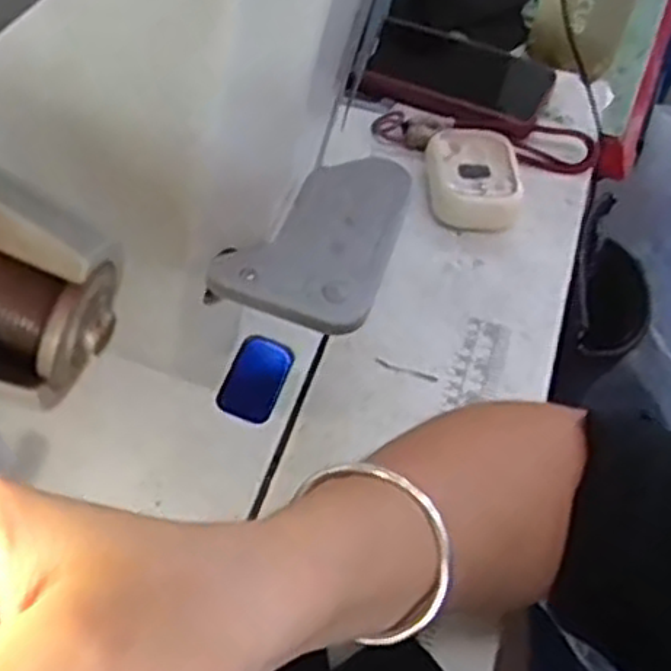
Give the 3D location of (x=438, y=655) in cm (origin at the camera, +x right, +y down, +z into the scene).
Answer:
(4.1, 12.8, 36.6)

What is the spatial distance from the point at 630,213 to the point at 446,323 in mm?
318

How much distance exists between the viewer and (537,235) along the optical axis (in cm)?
56.6

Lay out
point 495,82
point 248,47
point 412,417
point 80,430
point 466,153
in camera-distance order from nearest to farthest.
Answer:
point 248,47 → point 80,430 → point 412,417 → point 466,153 → point 495,82

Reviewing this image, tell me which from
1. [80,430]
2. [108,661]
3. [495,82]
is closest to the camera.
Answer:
[108,661]

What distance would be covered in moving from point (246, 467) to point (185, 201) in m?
0.136

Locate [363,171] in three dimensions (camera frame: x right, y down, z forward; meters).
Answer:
(0.013, -0.078, 0.442)

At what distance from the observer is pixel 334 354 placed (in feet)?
1.596

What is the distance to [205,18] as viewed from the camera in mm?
309

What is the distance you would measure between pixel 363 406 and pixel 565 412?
0.420ft

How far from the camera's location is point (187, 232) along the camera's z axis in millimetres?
378

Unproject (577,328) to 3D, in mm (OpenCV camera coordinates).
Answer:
(138, -4, 538)

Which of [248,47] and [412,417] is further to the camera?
[412,417]

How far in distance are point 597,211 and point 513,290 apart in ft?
0.388

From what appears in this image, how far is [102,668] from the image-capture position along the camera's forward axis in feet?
0.566

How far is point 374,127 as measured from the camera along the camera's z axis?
61.6 centimetres

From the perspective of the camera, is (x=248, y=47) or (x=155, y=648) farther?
(x=248, y=47)

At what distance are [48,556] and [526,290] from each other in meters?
0.401

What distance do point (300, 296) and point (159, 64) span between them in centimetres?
10.9

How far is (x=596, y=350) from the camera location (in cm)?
56.3

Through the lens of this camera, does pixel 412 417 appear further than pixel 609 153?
No

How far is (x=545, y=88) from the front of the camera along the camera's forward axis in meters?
0.684

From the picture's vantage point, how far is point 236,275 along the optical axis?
38.7 centimetres
